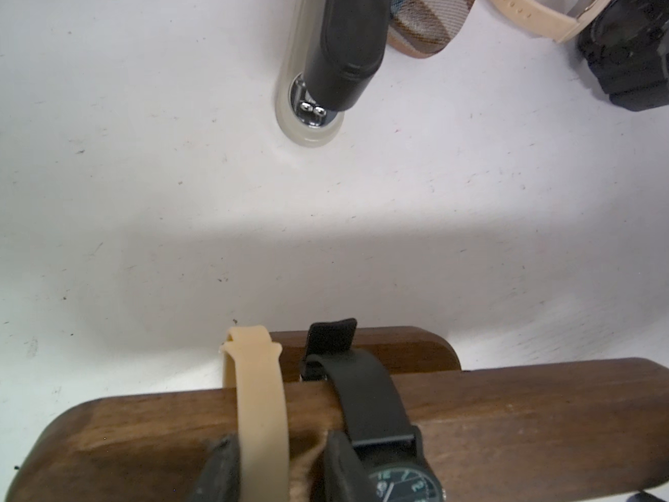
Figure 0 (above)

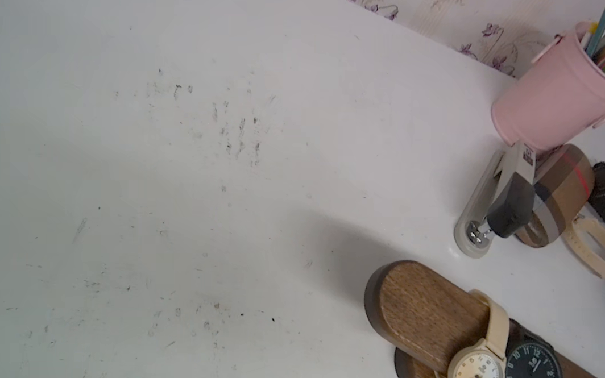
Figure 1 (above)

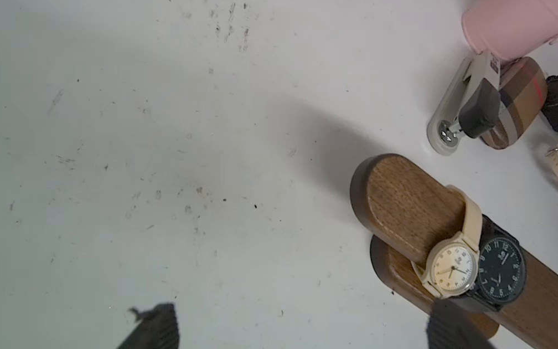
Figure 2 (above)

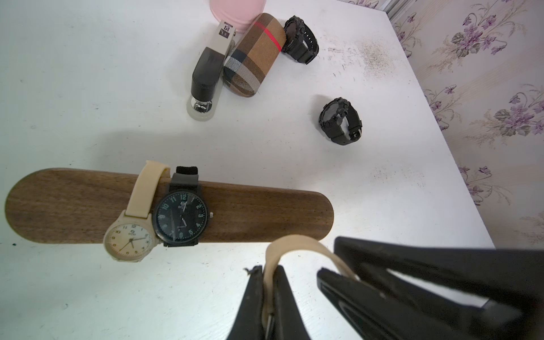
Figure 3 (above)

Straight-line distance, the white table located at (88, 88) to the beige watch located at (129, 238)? 205 mm
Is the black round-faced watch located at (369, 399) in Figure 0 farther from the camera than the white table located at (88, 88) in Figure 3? nope
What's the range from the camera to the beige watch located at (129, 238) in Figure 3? 136 mm
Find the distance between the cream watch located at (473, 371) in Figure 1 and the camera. 218 mm
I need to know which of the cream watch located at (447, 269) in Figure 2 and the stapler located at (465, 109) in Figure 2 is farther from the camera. the stapler
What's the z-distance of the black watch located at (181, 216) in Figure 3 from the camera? 148 mm
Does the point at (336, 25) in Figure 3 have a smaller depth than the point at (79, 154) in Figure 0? nope
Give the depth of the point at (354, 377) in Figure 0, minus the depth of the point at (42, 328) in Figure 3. -52 mm
